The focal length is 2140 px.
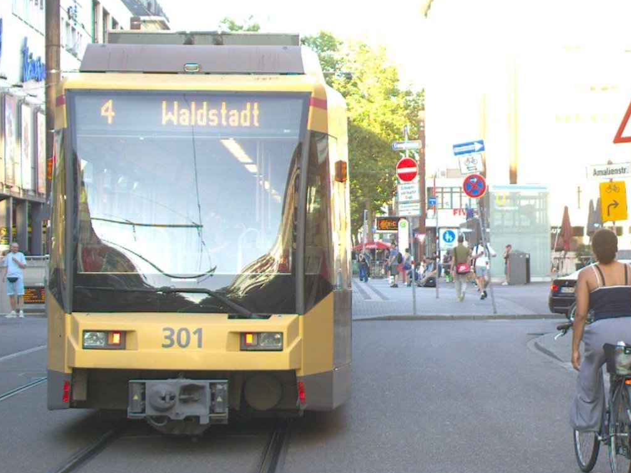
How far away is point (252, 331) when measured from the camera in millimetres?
15998

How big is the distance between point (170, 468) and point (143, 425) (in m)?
0.37

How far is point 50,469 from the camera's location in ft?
51.0

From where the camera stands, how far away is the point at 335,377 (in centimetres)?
1667

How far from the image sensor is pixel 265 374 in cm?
1598

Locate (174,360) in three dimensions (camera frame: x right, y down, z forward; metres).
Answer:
(-1.05, 0.92, 15.95)

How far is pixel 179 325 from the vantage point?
52.6ft

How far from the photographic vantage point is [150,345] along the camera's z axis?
1601 centimetres

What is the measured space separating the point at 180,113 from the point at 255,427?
3149 mm

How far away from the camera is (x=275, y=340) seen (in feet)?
52.7

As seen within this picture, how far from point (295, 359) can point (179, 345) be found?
2.84 ft

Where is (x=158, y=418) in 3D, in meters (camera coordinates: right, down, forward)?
(-1.16, 1.34, 15.80)

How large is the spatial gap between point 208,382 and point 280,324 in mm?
833

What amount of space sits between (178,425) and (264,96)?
8.68ft

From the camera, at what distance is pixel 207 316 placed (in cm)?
1616

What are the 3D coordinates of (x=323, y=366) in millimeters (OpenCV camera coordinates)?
(63, 990, 16358)

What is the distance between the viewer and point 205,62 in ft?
56.5
